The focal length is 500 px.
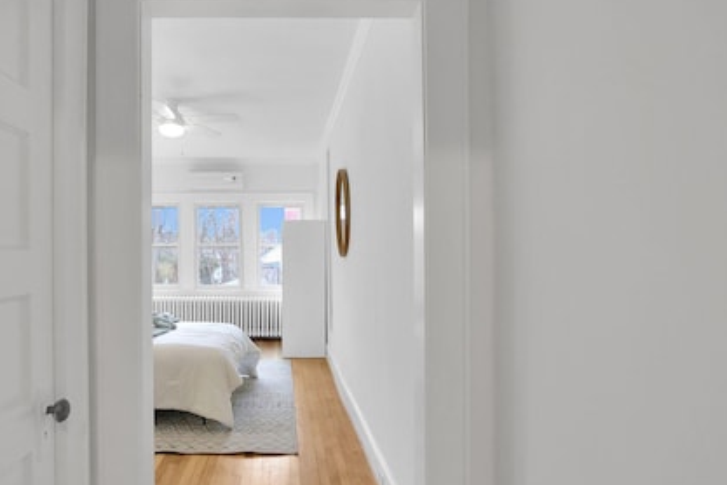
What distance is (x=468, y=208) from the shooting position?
1363mm

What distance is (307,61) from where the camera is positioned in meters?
3.28

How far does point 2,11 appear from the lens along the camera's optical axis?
911 mm

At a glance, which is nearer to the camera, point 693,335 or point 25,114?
point 693,335

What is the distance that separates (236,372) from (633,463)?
3052mm

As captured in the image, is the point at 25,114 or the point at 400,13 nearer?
the point at 25,114

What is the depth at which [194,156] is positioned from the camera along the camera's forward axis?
6.22 metres

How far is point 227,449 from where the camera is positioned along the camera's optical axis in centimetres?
299

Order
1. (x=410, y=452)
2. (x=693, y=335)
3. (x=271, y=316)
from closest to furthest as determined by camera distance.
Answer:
(x=693, y=335) < (x=410, y=452) < (x=271, y=316)

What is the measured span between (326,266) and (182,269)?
6.84 feet

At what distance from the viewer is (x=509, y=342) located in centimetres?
128

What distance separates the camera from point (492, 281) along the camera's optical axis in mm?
1375

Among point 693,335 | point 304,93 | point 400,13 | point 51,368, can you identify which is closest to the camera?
point 693,335

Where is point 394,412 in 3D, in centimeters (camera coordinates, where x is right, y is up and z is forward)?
(13, -76, 230)

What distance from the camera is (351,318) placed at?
386 cm

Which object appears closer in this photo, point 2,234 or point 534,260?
point 2,234

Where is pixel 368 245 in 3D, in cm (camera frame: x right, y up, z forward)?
(1, -2, 312)

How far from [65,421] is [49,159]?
0.63m

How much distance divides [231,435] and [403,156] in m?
2.20

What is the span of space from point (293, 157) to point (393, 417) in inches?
186

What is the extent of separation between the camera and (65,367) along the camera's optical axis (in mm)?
1112

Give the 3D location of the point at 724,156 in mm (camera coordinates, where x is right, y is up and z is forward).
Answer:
(445, 108, 708)

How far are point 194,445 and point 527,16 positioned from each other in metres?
2.91
